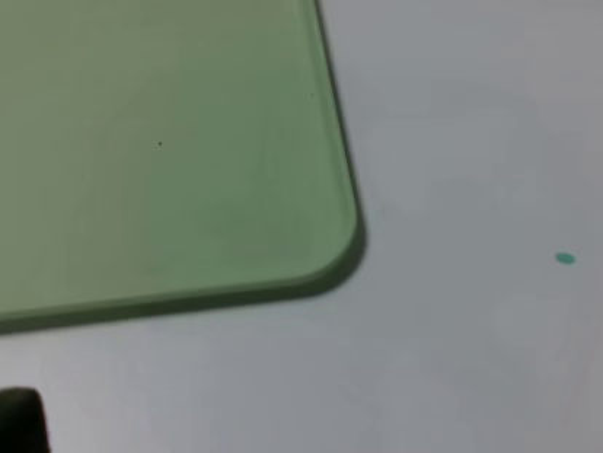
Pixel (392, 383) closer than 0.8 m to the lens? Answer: Yep
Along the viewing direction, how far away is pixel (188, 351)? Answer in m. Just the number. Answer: 0.37
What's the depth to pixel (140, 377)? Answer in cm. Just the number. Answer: 37
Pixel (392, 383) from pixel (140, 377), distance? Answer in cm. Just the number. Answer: 10
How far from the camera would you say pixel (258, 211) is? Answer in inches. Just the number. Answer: 16
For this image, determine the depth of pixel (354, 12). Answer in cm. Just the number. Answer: 47
